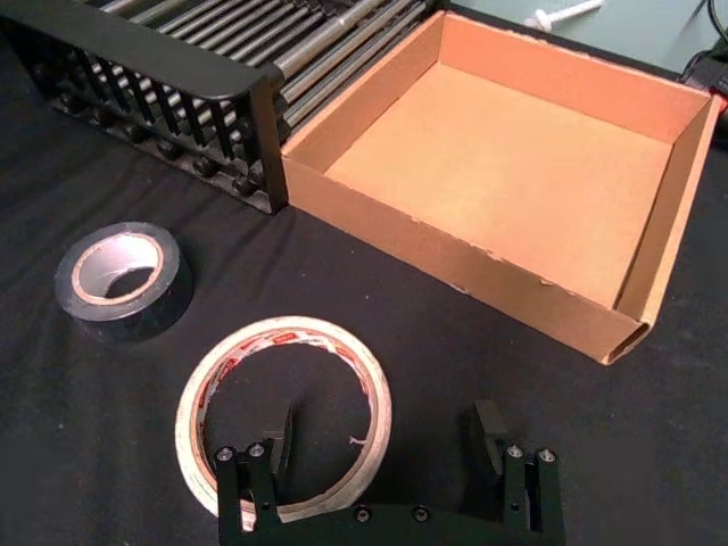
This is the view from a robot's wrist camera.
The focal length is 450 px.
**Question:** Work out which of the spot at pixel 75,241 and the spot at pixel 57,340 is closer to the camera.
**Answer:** spot at pixel 57,340

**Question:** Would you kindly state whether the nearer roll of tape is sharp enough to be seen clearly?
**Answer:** Yes, reasonably clear.

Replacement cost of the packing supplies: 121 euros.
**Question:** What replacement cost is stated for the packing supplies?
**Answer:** 121 euros

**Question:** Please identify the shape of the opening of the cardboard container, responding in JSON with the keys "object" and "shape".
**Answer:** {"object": "cardboard container", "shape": "rectangular"}

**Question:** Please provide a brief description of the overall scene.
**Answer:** Two rolls of tape, one dark and one pale, lie on a black cloth in front of an open, empty cardboard box. To the left of the box stands a black frame holding a row of metal rods. The dark fingers of a gripper are visible at the bottom edge of the view.

